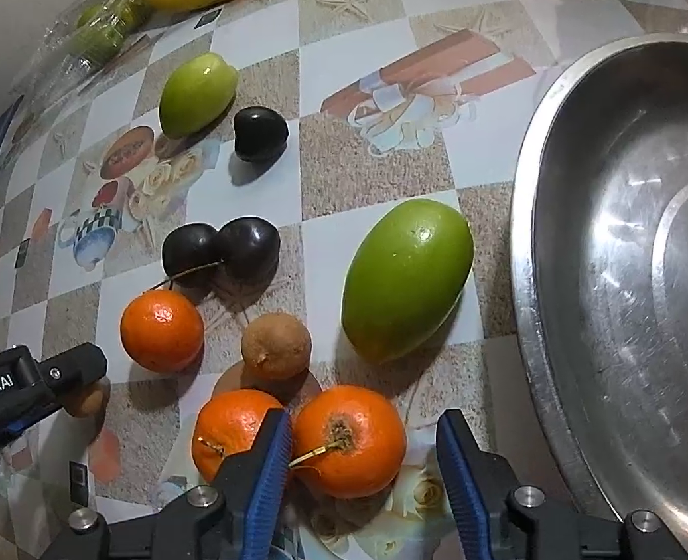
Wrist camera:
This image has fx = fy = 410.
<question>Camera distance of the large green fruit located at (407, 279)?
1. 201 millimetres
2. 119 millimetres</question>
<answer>2</answer>
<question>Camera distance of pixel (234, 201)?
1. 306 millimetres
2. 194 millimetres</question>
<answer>2</answer>
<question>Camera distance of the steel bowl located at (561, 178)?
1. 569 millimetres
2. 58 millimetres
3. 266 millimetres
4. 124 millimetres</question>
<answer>4</answer>
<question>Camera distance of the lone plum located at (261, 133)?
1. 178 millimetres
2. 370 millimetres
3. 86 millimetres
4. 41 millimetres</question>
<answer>1</answer>
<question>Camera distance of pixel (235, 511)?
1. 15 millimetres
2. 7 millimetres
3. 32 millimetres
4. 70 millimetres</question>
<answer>4</answer>
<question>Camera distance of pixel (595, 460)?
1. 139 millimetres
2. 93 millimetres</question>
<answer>2</answer>
